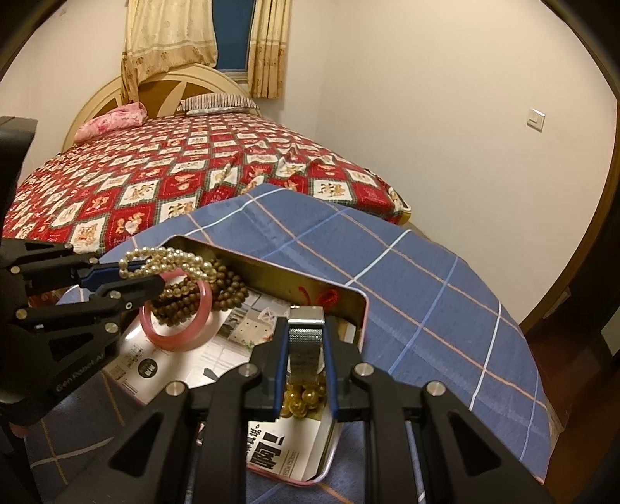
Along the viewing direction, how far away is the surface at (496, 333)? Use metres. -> 0.210 metres
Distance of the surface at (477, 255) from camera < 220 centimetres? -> yep
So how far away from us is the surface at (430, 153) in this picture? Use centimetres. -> 116.4 centimetres
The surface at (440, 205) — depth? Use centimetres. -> 121.6 centimetres
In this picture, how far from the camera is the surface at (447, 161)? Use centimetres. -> 107.9 centimetres
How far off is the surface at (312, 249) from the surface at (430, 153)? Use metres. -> 1.322 metres
